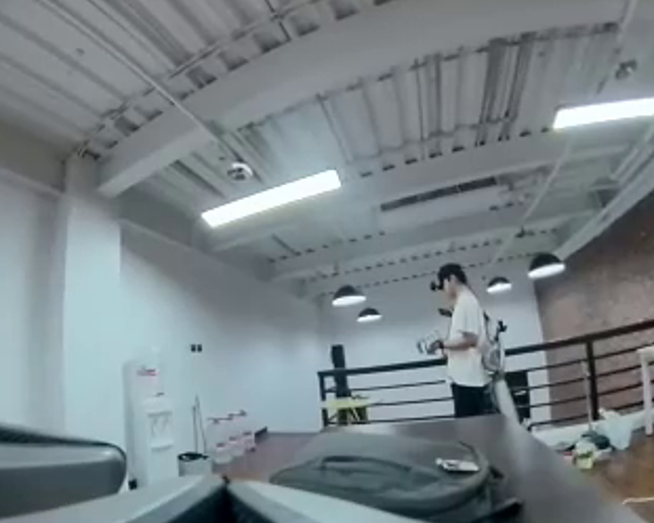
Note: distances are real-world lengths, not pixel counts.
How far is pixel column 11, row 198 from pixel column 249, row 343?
It's about 371 cm.
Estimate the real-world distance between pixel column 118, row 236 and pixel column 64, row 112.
116 cm or so.
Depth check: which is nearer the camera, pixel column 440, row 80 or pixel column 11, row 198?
Pixel column 11, row 198, it seems.
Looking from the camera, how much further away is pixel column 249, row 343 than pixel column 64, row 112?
Around 284 cm deeper.
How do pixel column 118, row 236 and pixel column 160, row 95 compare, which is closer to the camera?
That would be pixel column 160, row 95.
